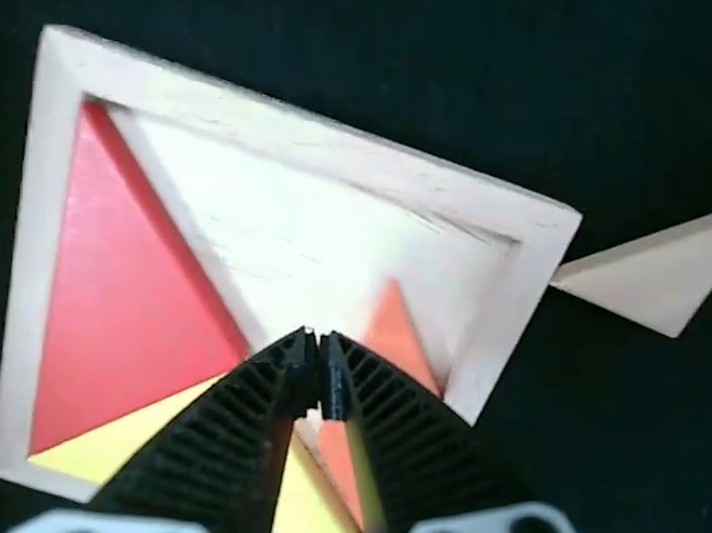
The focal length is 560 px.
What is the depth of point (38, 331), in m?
0.145
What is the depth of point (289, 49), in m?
0.121
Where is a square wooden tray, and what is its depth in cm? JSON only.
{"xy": [312, 147], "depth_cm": 12.7}
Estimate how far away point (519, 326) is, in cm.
14.1
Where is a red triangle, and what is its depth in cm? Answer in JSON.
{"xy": [125, 295], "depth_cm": 14.1}
